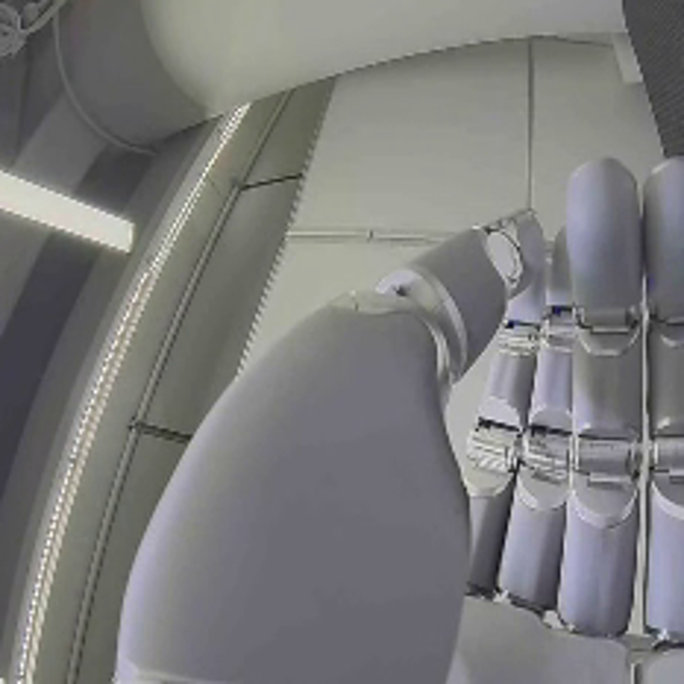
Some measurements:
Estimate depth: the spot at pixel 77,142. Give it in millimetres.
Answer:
Around 1601 millimetres
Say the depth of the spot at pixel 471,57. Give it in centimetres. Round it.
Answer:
Around 155 centimetres
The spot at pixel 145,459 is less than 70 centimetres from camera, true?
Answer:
No
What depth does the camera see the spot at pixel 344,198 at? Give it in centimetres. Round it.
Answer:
Around 142 centimetres
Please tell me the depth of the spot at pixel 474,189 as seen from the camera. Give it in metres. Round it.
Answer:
Around 1.24 metres
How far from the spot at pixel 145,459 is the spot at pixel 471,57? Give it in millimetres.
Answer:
Around 1888 millimetres
